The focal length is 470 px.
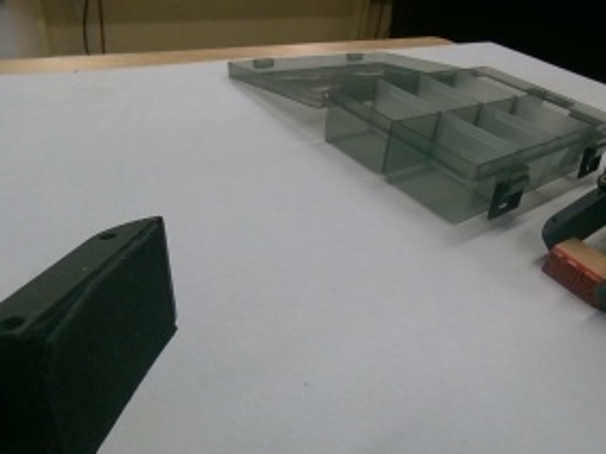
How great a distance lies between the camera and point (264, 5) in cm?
169.4

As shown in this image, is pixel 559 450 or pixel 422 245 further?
pixel 422 245

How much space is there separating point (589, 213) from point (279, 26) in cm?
172.0

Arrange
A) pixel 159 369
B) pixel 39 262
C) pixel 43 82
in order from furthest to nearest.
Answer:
pixel 43 82 > pixel 39 262 > pixel 159 369

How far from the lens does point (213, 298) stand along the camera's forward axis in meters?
0.203

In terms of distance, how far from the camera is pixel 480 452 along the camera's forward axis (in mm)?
153

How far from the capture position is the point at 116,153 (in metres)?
0.296

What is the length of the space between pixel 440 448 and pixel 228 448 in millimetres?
70

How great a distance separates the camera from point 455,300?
0.215 meters

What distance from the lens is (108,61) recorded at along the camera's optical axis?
1.587ft

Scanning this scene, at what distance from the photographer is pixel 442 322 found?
203 millimetres

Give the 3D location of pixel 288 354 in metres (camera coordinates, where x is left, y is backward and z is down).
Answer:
(0.005, -0.182, 0.049)

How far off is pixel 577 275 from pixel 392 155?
126 mm

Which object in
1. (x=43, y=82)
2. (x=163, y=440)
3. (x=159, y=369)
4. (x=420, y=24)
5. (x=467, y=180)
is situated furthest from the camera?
(x=420, y=24)

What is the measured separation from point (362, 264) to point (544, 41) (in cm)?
120.7

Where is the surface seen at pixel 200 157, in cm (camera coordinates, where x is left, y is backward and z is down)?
(6.4, -30.3, -4.4)

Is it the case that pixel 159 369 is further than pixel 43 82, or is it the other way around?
pixel 43 82

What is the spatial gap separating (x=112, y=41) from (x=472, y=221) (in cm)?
152.0

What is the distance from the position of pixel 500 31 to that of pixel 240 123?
120.1cm

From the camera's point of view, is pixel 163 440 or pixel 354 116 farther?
pixel 354 116

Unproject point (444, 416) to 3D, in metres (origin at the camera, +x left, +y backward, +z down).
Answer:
(-0.051, -0.164, 0.069)

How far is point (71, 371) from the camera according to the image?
64 millimetres

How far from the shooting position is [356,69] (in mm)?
490
